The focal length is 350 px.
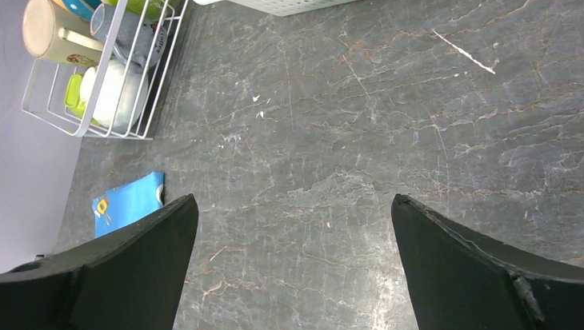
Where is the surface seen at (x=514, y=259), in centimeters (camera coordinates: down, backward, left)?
(2.2, -7.8, -5.1)

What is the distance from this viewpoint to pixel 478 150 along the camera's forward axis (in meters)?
0.26

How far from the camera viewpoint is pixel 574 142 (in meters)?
0.22

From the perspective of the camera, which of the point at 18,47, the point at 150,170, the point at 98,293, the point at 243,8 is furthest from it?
the point at 18,47

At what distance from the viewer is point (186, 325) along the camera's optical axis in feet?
1.38

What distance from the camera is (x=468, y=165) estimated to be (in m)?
0.26

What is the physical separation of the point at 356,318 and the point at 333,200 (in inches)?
4.10

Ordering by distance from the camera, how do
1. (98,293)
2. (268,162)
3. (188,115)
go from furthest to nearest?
(188,115), (268,162), (98,293)

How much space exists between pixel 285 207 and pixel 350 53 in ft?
0.56

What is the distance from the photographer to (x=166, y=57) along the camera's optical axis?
1.795 ft

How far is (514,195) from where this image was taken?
238 mm

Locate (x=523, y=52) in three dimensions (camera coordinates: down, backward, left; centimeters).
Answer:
(-8.3, -25.0, -17.1)

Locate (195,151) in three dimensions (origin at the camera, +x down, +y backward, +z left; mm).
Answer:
(-19, -475, 132)

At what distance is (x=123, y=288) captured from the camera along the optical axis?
8.8cm

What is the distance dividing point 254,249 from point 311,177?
0.342 feet

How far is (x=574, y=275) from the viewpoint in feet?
0.21

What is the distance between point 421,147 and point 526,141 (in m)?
0.07

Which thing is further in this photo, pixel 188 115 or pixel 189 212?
pixel 188 115

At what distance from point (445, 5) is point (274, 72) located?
0.631 ft

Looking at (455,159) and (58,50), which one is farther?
(58,50)

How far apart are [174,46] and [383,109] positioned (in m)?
0.40

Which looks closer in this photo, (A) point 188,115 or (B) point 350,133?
(B) point 350,133

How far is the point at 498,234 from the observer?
0.24 meters
